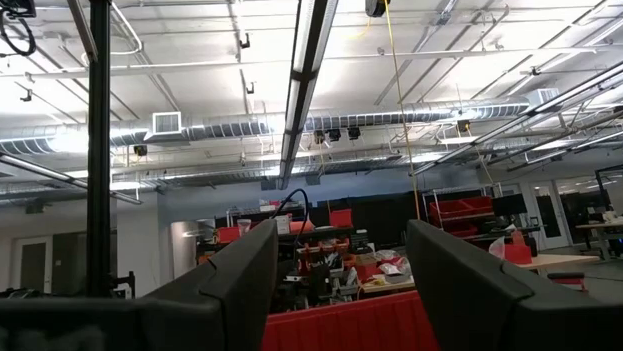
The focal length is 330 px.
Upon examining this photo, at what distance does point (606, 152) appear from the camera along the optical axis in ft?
16.948

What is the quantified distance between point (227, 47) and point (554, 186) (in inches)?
201.00

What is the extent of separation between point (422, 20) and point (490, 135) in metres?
2.763

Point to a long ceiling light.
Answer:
[309, 64]

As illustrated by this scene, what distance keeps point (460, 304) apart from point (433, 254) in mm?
15

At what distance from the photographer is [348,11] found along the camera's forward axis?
2578mm

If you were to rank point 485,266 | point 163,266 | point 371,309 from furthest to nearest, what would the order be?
1. point 163,266
2. point 371,309
3. point 485,266

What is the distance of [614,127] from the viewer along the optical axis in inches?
191.19

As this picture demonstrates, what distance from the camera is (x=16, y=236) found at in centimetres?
452.9

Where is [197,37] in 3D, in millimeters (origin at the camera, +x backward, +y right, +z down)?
(-2755, -982, -1186)

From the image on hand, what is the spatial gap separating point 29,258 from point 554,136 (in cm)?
787.9

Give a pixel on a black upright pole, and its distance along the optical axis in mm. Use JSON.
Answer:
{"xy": [99, 145], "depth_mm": 755}

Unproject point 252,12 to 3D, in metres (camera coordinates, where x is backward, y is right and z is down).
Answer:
(-2.587, -0.477, -1.315)

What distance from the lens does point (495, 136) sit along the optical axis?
16.025 ft

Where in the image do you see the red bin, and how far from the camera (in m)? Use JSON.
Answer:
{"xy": [354, 330], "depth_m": 0.542}

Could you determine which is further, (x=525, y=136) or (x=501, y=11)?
(x=525, y=136)

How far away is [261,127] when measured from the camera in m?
3.806

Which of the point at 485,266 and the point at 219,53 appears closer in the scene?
the point at 485,266

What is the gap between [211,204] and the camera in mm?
5007

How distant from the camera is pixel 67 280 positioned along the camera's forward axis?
14.496 feet
